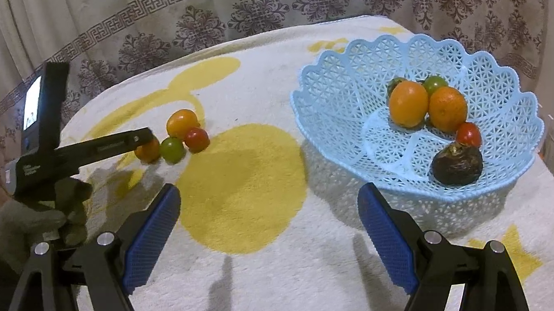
Which way the pale blue lattice basket @ (341,108) moves to reach the small red tomato @ (468,134), left or right in the image: right.
In distance from the camera, the green fruit @ (172,151) compared with the dark fruit @ (457,164) is farther.
Sliding the dark fruit @ (457,164) over to the pale blue lattice basket @ (341,108) would move it in the image in this vertical direction: up.
With the dark fruit @ (457,164) as reference, camera depth of the pale blue lattice basket @ (341,108): farther.
If the robot picked up the green fruit @ (172,151), it would carry it to the pale blue lattice basket @ (341,108) by moving it to the right in the frame.
Which way the dark fruit @ (457,164) moves to reach the pale blue lattice basket @ (341,108), left or right in the image: left.
